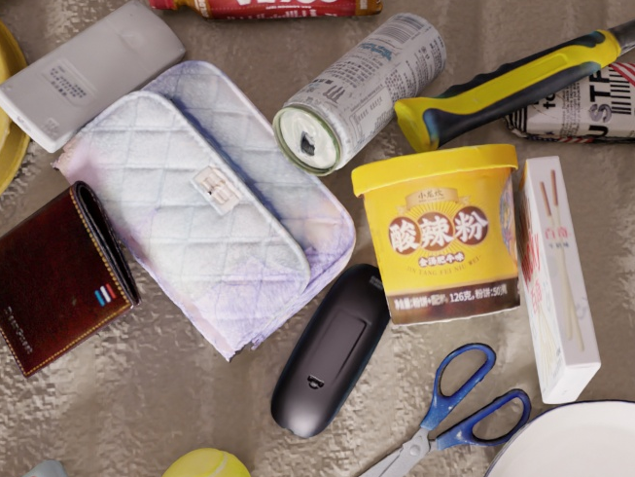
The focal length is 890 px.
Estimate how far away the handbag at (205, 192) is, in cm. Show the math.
Opposite edges: (116, 101), (301, 309)
Real size parallel to the image plane: about 19.9 cm
Size in pixels = sqrt((301 - 116)^2 + (309 - 101)^2) = 278 px
Depth = focal length * real size / size in pixels = 890 * 19.9 / 278 = 63.7 cm
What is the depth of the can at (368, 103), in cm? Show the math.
Opposite edges: (288, 158), (429, 22)
Real size parallel to the image plane: about 14.2 cm
Size in pixels = sqrt((429 - 288)^2 + (158 - 22)^2) = 196 px
Depth = focal length * real size / size in pixels = 890 * 14.2 / 196 = 64.5 cm
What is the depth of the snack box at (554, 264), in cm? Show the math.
Opposite edges: (533, 158), (574, 401)
Real size parallel to the image plane: about 17.4 cm
Size in pixels = sqrt((574 - 533)^2 + (401 - 158)^2) = 246 px
Depth = focal length * real size / size in pixels = 890 * 17.4 / 246 = 63.0 cm
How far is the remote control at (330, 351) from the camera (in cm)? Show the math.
Opposite edges: (378, 269), (287, 431)
Real size parallel to the image plane: about 13.6 cm
Size in pixels = sqrt((378 - 287)^2 + (431 - 269)^2) = 186 px
Depth = focal length * real size / size in pixels = 890 * 13.6 / 186 = 65.1 cm
